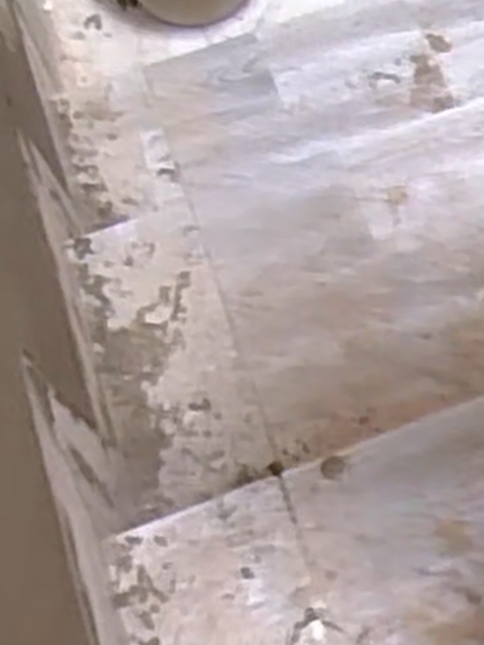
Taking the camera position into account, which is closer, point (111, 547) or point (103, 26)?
point (111, 547)

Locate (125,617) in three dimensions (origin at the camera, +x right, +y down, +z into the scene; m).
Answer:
(-0.056, 0.142, 0.565)

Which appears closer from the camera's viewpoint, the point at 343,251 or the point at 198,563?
the point at 198,563

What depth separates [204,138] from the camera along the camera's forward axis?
3.494 ft

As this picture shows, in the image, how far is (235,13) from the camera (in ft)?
4.332

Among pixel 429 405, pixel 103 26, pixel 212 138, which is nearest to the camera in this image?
pixel 429 405

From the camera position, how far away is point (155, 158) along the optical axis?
3.484 ft

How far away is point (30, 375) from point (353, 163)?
1.234 ft

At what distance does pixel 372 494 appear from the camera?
57.2 centimetres

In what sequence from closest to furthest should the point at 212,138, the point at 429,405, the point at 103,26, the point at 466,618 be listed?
1. the point at 466,618
2. the point at 429,405
3. the point at 212,138
4. the point at 103,26

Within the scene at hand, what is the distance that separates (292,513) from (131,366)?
0.263 metres

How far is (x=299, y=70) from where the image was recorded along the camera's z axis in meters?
1.080

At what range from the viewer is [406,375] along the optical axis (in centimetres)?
78.2

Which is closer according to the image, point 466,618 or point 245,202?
point 466,618

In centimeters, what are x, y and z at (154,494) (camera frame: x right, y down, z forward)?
(-5.8, 11.5, 77.3)

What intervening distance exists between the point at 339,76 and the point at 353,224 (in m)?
0.308

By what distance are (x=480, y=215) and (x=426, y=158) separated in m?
0.063

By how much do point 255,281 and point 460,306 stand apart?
0.152 m

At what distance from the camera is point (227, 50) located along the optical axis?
3.569 feet

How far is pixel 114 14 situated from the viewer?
1338 mm

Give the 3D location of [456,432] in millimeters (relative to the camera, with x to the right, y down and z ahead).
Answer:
(113, 57, 578)

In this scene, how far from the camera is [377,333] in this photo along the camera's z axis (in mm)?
794

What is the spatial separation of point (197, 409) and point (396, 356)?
146 mm
